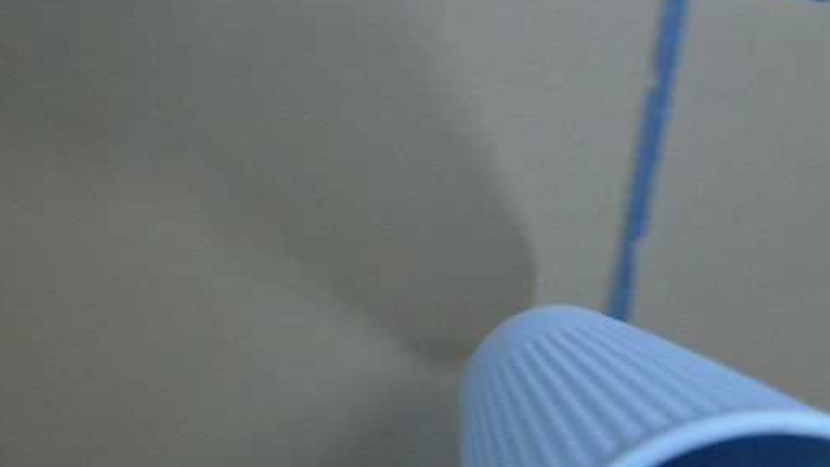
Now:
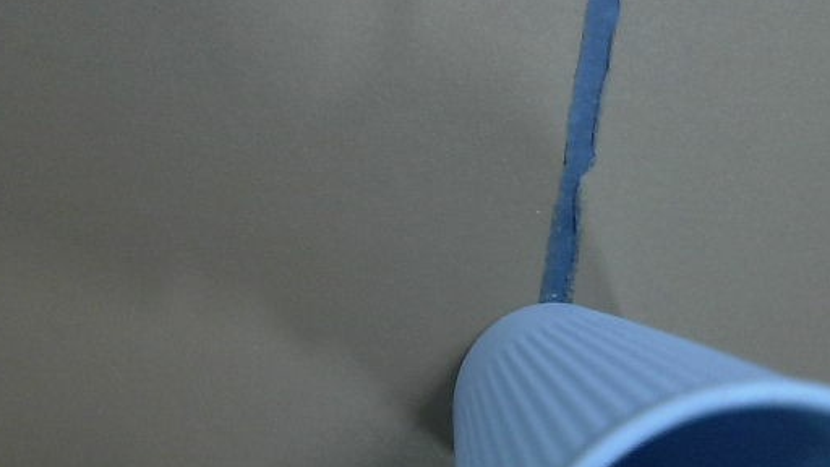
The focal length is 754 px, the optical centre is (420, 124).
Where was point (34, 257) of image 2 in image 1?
[211, 312]
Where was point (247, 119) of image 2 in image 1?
[378, 199]
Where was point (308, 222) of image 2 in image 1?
[425, 281]
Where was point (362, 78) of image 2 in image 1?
[468, 166]
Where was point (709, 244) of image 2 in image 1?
[734, 293]
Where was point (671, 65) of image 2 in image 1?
[708, 153]
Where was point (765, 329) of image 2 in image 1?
[775, 359]
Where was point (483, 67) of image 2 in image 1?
[563, 156]
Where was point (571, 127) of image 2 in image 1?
[630, 202]
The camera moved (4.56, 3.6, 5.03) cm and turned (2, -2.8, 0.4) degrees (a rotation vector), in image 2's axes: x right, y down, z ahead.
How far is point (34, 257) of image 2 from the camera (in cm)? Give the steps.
Match in image 1: (211, 312)
Lens distortion: small
Without the rotation = (211, 312) rotated by (-2, 2.8, -0.4) degrees = (250, 339)
Shift in x = 250 - 34 = 216 px
Pixels from centre = 250 - 420 = -170 px
Depth = (focal length · move right - pixels from centre · move ahead) / shift = (754 · 4.56 - (-170) · 5.03) / 216 = (3438.24 - (-855.1)) / 216 = 4293.34 / 216 = 19.9 cm
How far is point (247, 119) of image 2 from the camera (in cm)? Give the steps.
Match in image 1: (378, 199)
Lens distortion: small
Without the rotation = (378, 199) rotated by (-2, 2.8, -0.4) degrees = (415, 226)
Shift in x = 415 - 247 = 168 px
Pixels from centre = 415 - 420 = -5 px
Depth = (focal length · move right - pixels from centre · move ahead) / shift = (754 · 4.56 - (-5) · 5.03) / 168 = (3438.24 - (-25.15)) / 168 = 3463.39 / 168 = 20.6 cm
